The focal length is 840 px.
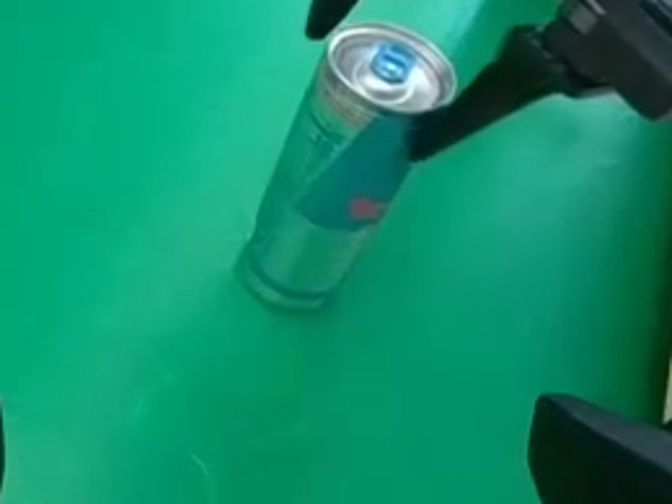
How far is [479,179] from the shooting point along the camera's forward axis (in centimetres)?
54.1

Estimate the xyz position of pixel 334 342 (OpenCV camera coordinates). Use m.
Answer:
(-0.002, 0.045, 0.422)

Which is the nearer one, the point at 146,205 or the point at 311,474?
the point at 311,474

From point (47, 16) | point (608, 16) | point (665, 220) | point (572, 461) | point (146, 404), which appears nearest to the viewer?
point (572, 461)

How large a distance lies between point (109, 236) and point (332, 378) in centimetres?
13.2

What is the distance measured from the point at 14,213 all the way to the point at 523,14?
430 millimetres

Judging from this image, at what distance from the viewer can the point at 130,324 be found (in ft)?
1.265

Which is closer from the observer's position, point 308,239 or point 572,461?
point 572,461

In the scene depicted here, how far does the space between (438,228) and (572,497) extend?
0.401m

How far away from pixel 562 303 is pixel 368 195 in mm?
190

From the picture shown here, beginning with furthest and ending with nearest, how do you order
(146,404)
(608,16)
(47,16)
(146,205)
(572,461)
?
1. (47,16)
2. (146,205)
3. (146,404)
4. (608,16)
5. (572,461)

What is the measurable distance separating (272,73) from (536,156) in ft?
0.587

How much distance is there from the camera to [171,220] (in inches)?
17.09

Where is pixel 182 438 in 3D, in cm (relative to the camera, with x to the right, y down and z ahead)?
(-6.8, 8.2, 35.9)

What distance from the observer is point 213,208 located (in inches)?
17.68

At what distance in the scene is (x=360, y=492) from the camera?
1.229 feet

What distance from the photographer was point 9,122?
436 mm

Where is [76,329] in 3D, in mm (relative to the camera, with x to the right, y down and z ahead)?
(-120, 36, 374)

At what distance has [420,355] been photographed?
43.7cm

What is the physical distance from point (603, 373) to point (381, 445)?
0.469 ft

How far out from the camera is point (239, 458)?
363 mm

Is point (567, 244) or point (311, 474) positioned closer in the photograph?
point (311, 474)

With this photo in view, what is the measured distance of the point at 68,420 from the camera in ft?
1.130
